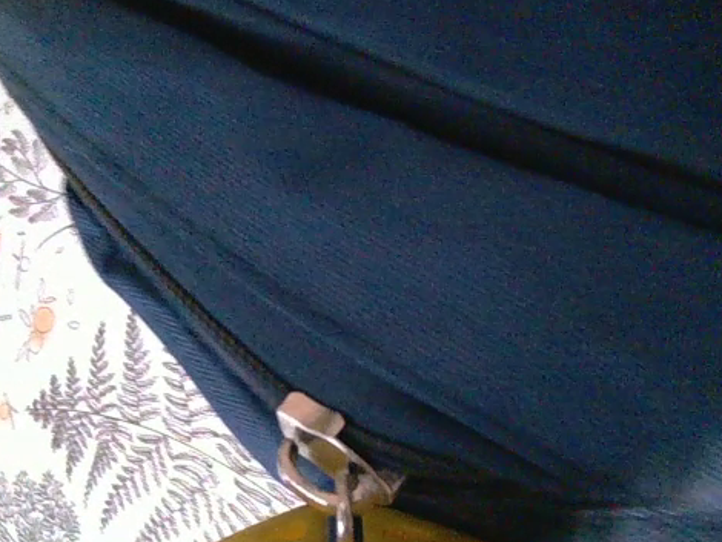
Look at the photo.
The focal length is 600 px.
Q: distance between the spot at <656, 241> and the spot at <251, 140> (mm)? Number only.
59
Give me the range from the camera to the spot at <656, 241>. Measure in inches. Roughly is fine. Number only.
3
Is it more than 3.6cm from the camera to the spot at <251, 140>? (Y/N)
Y
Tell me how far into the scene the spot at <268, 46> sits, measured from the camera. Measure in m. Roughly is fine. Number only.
0.10
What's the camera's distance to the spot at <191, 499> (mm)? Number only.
191
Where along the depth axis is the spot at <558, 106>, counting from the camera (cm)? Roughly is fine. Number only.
9
